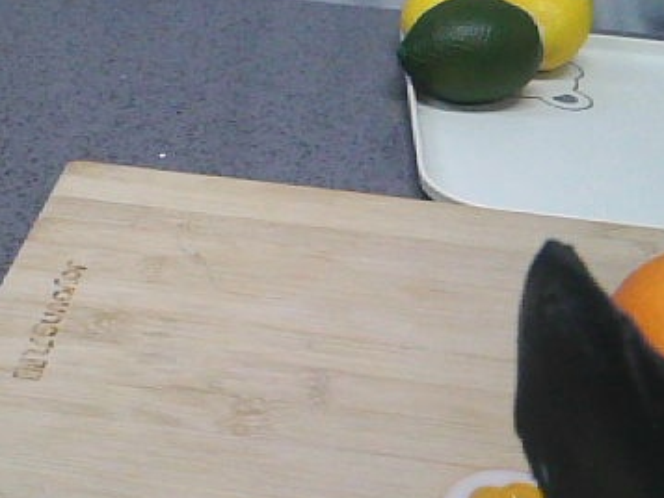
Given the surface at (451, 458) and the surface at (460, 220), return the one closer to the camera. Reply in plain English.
It's the surface at (451, 458).
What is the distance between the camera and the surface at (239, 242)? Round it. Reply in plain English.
16in.
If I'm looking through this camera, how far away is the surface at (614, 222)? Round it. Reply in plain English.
19in or so.
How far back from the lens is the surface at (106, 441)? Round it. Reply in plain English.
Its depth is about 12in.
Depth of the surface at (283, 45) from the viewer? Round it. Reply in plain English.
25in or so.
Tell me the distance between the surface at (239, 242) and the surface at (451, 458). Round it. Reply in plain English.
Roughly 5in in a straight line.
